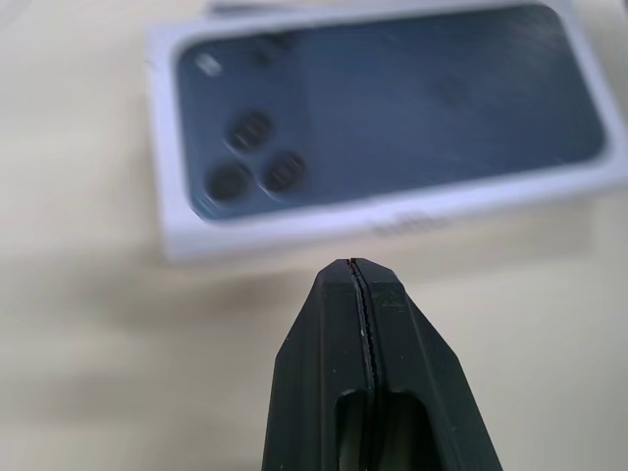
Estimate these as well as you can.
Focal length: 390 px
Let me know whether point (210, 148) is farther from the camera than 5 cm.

yes

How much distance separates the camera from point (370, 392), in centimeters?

6 cm

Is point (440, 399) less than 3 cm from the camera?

no

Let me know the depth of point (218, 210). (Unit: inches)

5 in

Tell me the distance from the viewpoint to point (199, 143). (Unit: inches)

5 in

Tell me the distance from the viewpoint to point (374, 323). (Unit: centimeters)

7 cm

